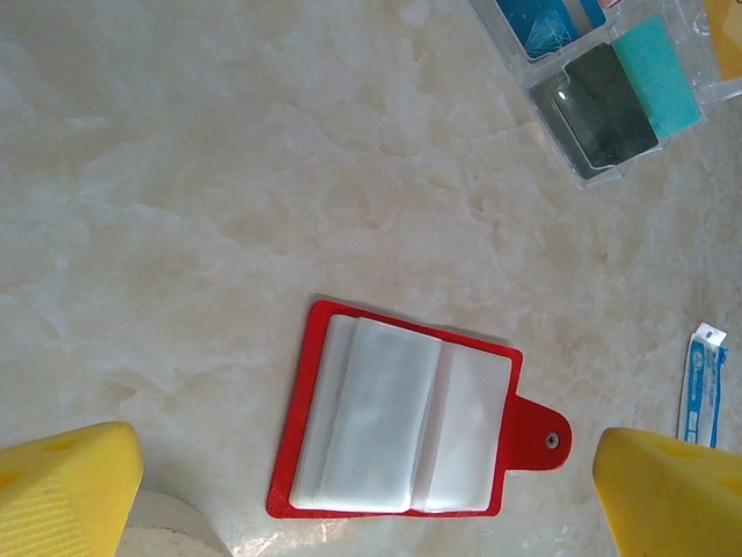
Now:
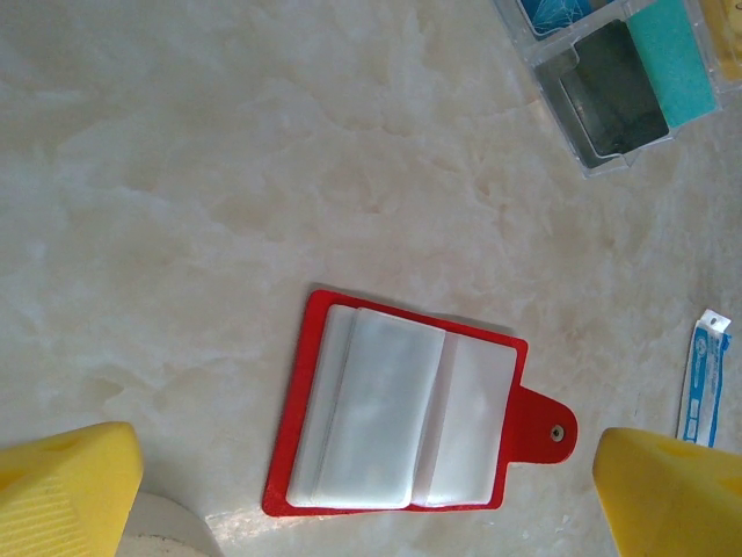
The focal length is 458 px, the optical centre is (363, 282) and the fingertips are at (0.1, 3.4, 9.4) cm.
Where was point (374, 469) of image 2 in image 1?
[374, 474]
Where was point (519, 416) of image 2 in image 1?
[516, 424]
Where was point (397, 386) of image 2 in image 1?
[395, 393]
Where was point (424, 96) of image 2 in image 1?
[420, 119]
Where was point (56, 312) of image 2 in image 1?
[77, 319]
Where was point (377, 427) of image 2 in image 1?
[376, 433]
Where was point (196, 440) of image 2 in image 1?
[204, 442]
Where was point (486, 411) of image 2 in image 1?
[483, 419]
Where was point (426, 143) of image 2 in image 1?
[422, 163]
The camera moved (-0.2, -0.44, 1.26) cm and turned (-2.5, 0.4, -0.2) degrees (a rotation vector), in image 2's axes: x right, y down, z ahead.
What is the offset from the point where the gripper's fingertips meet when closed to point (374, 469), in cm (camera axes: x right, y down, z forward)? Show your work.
Match in image 1: (374, 474)
Lens distortion: small
With the camera's turn undone = (374, 474) rotated by (2.5, -0.4, 0.2) degrees = (370, 451)
Disparity in y = 451 - 469 = -18 px
Pixels from centre = 451 - 282 = 169 px
Depth = (focal length * move down - pixels from centre * move ahead) / disparity = (458 * (-0.44) - 169 * 1.26) / (-18) = (-201.52 - 212.94) / (-18) = -414.46 / (-18) = 23.0 cm
Right of the camera = (x - centre x) * depth / focal length = (374 - 363) * 23.0 / 458 = 0.6 cm
Down from the camera = (y - centre y) * depth / focal length = (469 - 282) * 23.0 / 458 = 9.4 cm
Offset = (right, down, depth) - fingertips = (0.6, 9.4, 23.0) - (0.1, 3.4, 9.4) = (0.5, 6.0, 13.6) cm
Between the fingers? no
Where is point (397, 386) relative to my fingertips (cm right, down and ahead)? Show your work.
Match in image 1: (395, 393)
Lens distortion: small
With the camera's turn undone = (395, 393) rotated by (2.5, -0.4, 0.2) degrees = (391, 372)
Disparity in y = 372 - 386 = -14 px
Pixels from centre = 372 - 282 = 90 px
Depth = (focal length * move down - pixels from centre * move ahead) / disparity = (458 * (-0.44) - 90 * 1.26) / (-14) = (-201.52 - 113.4) / (-14) = -314.92 / (-14) = 22.5 cm
Right of the camera = (x - centre x) * depth / focal length = (397 - 363) * 22.5 / 458 = 1.7 cm
Down from the camera = (y - centre y) * depth / focal length = (386 - 282) * 22.5 / 458 = 5.1 cm
Offset = (right, down, depth) - fingertips = (1.7, 5.1, 22.5) - (0.1, 3.4, 9.4) = (1.6, 1.7, 13.1) cm
Between the fingers? no
